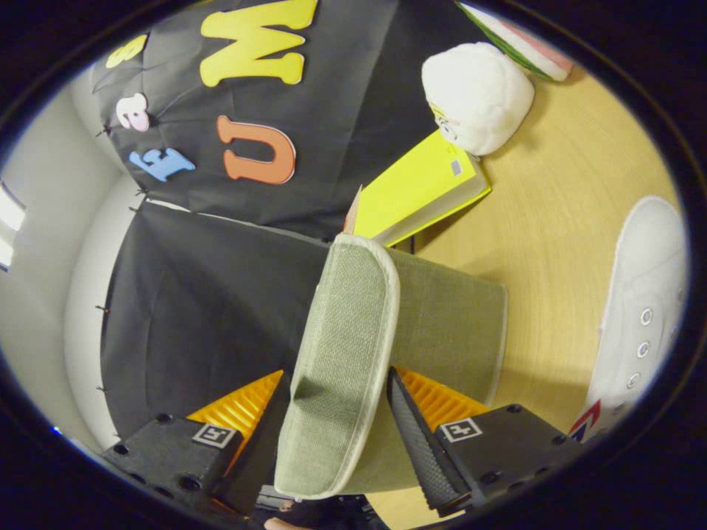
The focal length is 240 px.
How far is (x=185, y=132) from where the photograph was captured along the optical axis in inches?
20.31

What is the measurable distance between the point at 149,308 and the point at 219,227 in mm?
596

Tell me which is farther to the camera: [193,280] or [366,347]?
[193,280]

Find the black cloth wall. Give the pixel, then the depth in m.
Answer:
(213, 294), 0.888 m

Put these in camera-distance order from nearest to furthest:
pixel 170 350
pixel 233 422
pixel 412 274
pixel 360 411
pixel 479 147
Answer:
1. pixel 233 422
2. pixel 360 411
3. pixel 412 274
4. pixel 479 147
5. pixel 170 350

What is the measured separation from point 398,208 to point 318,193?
1.549ft

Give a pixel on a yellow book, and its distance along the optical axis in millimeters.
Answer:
(419, 187), 327 millimeters

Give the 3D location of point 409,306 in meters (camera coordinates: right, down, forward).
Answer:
(0.036, 0.031, 0.149)

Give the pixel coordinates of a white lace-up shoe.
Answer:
(644,309)

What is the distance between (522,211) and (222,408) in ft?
1.01

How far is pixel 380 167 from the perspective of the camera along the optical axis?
2.009 feet

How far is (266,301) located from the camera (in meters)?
0.91

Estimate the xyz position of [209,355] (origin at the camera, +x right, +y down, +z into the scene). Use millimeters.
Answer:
(-625, 456, 825)

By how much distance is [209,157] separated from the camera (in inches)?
25.20

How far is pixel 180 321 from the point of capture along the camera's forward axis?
0.83 meters

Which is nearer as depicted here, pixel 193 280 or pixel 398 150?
pixel 398 150

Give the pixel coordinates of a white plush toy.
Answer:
(478, 96)

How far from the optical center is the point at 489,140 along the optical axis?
7.90 inches

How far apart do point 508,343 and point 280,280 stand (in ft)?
2.88

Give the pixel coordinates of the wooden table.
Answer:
[559, 221]

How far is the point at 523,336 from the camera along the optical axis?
0.527ft

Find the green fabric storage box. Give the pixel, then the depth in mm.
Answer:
(448, 324), 158 mm

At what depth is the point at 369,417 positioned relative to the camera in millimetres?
103
